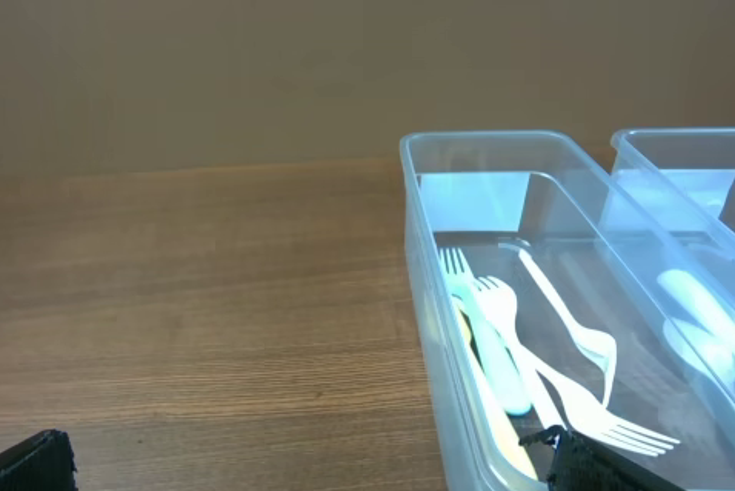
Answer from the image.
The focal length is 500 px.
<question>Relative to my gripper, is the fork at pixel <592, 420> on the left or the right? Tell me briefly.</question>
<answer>The fork at pixel <592, 420> lies to the gripper's right.</answer>
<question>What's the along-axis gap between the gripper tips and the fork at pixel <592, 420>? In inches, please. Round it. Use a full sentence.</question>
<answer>Moving straight along its axis, the tool tip reaches the level of the fork at pixel <592, 420> after 6 inches.</answer>
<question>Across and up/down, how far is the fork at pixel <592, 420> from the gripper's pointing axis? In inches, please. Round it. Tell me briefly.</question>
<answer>The gripper should go 6 inches right and 5 inches down.</answer>
